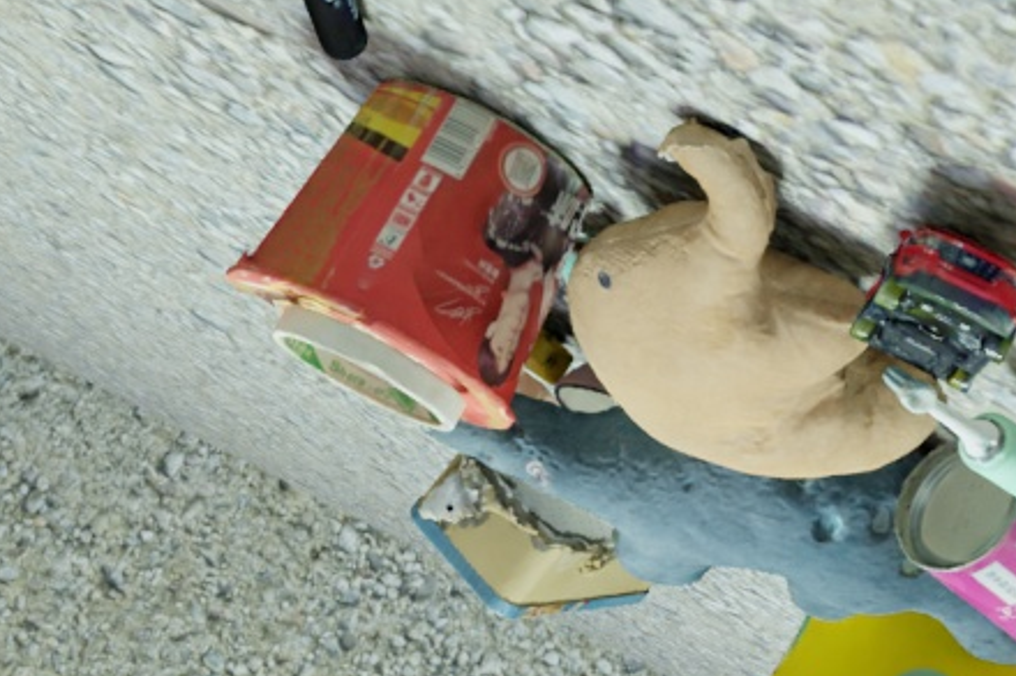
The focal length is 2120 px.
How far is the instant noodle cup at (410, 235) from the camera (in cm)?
91.9
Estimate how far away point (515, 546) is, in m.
1.127
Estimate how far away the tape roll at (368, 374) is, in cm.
88.6
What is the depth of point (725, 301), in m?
0.818
